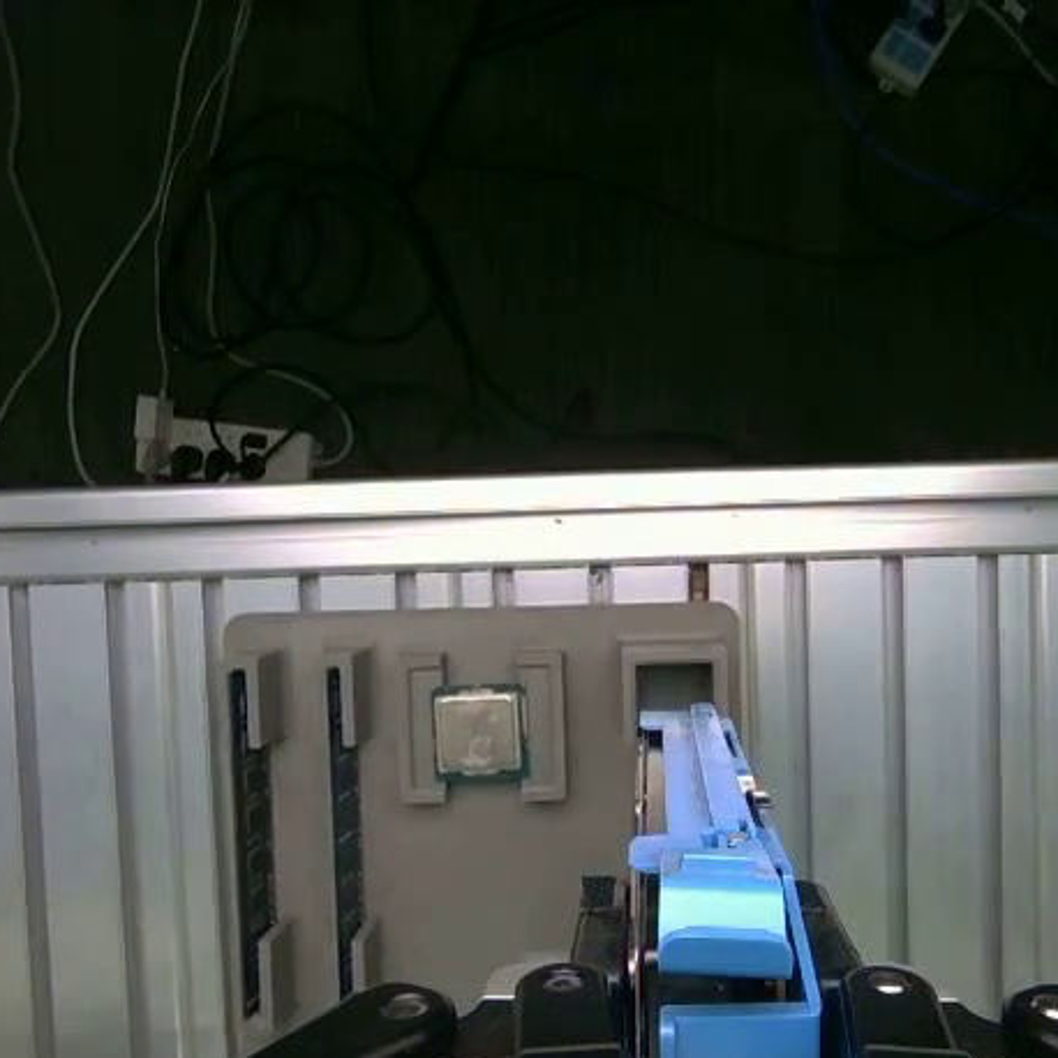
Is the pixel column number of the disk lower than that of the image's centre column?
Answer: No
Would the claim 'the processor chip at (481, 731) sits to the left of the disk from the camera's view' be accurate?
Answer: Yes
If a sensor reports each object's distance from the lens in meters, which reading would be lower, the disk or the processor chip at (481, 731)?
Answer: The disk
